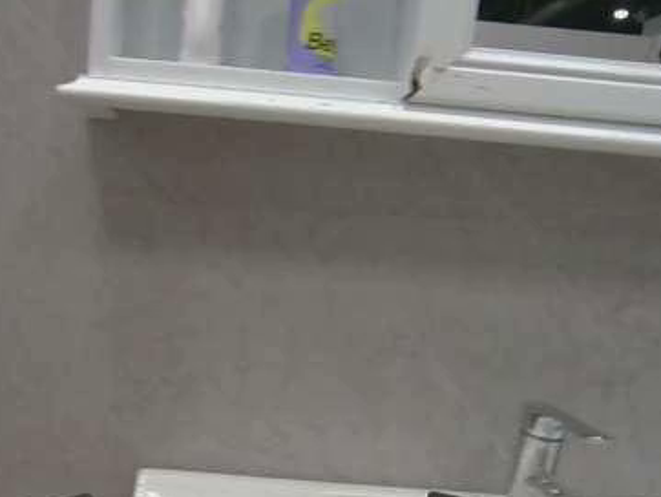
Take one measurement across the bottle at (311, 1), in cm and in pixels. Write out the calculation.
Actual size ≈ 4.1 cm
Endpoints: (290, 0), (338, 3)
Size in pixels = √((338 - 290)² + (3 - 0)²) = 48 px
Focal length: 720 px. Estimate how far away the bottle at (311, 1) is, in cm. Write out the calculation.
Distance = focal length × actual size / size in pixels = 720 × 4.1 / 48 = 61.5 cm
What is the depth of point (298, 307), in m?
0.744
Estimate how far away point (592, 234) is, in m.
0.729
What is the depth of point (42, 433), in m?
0.774
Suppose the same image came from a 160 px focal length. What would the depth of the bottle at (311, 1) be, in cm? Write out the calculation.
Distance = focal length × actual size / size in pixels = 160 × 4.1 / 48 = 13.7 cm
